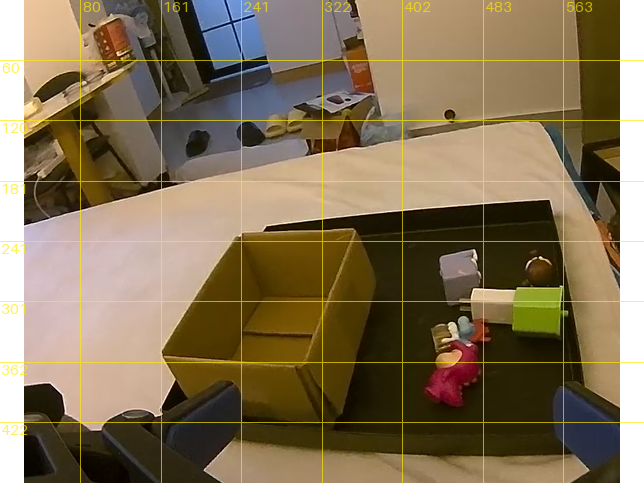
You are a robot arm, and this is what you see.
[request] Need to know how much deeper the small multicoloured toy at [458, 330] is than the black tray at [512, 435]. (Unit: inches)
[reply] The camera's distance to the small multicoloured toy at [458, 330] is greater than its distance to the black tray at [512, 435] by 4.7 inches.
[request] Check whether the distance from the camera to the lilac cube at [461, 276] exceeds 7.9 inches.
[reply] Yes
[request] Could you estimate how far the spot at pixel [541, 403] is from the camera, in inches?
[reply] The z-distance from the camera to the spot at pixel [541, 403] is 14.5 inches.
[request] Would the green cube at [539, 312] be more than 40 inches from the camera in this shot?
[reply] No
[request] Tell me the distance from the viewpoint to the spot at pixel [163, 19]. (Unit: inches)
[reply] The spot at pixel [163, 19] sits 120.3 inches from the camera.
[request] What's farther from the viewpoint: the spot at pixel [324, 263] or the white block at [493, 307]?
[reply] Checking the spot at pixel [324, 263] against the white block at [493, 307], the farther from the camera turns out to be the spot at pixel [324, 263].
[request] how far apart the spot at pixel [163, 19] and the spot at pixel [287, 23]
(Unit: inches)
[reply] A string stretched from the spot at pixel [163, 19] to the spot at pixel [287, 23] would measure 41.6 inches.
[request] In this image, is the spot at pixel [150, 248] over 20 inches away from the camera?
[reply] Yes
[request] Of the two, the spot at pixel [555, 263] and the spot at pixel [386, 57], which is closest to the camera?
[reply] The spot at pixel [555, 263] and the spot at pixel [386, 57] differ in depth, and the closer of them is the spot at pixel [555, 263].
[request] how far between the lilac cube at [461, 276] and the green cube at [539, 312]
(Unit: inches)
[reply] The actual distance between the lilac cube at [461, 276] and the green cube at [539, 312] is close to 3.7 inches.
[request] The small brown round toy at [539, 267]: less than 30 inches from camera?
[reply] Yes
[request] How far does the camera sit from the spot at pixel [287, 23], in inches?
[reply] The spot at pixel [287, 23] is at a depth of 103.6 inches.
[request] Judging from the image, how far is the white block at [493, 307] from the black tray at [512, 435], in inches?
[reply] From the white block at [493, 307] to the black tray at [512, 435] it is 5.8 inches.
